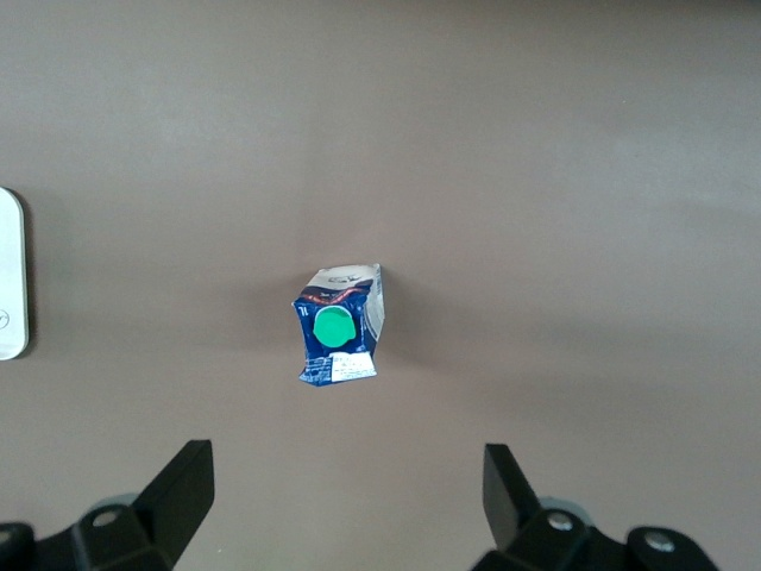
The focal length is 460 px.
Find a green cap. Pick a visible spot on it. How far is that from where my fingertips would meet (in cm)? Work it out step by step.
Where the fingertips would meet: at (353, 455), depth ≈ 16.4 cm
Green cap: at (334, 330), depth ≈ 37.7 cm
Forward = object depth − fingertip depth = 37.7 − 16.4 = 21.3 cm
Right of the fingertips ≈ -2.9 cm
Down from the fingertips ≈ -2.5 cm
Total distance = √(forward² + right² + down²) = √(21.3² + (-2.9)² + (-2.5)²) = 21.6 cm
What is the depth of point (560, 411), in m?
0.594
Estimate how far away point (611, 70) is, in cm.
51.6
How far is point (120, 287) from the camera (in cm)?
57.5
